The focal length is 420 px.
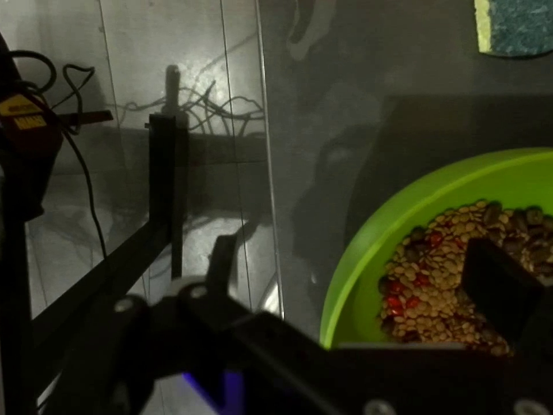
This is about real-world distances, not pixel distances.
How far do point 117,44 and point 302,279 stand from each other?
996mm

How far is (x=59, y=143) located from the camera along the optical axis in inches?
13.10

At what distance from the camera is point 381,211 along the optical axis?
0.650 ft

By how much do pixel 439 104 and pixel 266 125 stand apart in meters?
0.098

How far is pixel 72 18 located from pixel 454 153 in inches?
42.86

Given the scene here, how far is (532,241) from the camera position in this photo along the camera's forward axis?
0.230 meters

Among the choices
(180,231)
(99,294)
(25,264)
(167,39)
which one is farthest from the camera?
(180,231)

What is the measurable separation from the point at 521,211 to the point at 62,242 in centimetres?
120.8

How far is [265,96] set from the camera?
239 mm

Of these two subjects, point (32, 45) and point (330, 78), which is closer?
point (330, 78)

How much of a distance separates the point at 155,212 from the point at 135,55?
1.305ft

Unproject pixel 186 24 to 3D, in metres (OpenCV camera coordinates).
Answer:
(-0.220, -0.449, 1.037)

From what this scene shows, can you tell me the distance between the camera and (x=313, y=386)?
0.074 metres

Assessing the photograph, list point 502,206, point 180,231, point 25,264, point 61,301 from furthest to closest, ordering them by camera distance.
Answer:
point 180,231 → point 61,301 → point 25,264 → point 502,206

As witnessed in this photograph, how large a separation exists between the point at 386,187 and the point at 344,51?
80mm

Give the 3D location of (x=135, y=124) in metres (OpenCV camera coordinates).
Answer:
(-0.366, -0.216, 1.096)

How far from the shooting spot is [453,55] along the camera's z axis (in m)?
0.231

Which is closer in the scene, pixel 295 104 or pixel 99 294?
pixel 295 104

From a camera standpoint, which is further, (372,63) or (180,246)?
(180,246)

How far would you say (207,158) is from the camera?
1115mm

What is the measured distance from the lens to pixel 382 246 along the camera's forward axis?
23.4 cm

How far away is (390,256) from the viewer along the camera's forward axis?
0.241 meters

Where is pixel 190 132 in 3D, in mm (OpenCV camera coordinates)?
(-224, -196, 1099)
